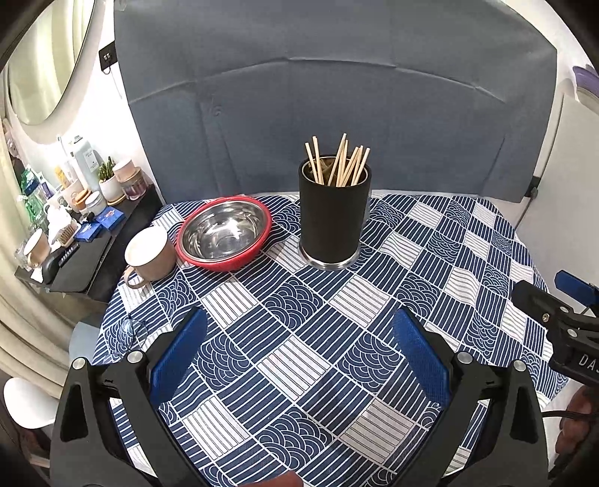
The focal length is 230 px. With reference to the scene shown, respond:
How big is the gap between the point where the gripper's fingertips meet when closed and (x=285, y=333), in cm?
21.5

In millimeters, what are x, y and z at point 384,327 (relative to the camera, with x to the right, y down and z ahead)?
(131, 126, 315)

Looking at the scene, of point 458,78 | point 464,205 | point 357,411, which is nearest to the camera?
point 357,411

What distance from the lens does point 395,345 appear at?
0.295m

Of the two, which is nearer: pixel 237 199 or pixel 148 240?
pixel 148 240

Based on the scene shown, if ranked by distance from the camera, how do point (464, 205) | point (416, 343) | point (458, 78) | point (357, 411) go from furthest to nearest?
point (464, 205) > point (458, 78) > point (357, 411) > point (416, 343)

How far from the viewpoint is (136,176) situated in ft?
1.510

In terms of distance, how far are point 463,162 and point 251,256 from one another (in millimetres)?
572

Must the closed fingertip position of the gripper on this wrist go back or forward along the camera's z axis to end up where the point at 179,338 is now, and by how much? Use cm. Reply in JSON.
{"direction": "back", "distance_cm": 4.9}

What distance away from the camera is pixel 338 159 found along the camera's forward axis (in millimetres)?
356

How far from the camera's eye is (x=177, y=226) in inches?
19.36

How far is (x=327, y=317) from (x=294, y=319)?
0.165 feet

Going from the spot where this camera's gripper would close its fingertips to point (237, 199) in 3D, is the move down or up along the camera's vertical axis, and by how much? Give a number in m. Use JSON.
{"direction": "up", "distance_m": 0.126}

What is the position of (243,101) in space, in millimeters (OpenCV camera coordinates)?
(-108, -285, 389)

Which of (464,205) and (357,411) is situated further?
(464,205)

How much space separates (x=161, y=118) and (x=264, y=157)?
0.868 feet

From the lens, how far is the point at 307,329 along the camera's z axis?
32.5 centimetres

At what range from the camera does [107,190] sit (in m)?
0.443

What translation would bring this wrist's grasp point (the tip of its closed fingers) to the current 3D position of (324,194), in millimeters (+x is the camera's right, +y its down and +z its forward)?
(35, -101, 172)

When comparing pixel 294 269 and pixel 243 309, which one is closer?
pixel 243 309

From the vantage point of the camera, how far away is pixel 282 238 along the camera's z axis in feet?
1.505

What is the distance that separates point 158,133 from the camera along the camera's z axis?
1.390 ft

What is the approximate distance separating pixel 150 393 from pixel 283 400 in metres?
0.255

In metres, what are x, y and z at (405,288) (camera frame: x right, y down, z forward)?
(0.184, 0.076, 0.361)

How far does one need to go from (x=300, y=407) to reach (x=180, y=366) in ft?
0.777

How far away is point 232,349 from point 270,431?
134 mm

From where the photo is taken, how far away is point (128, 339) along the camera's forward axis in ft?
0.978
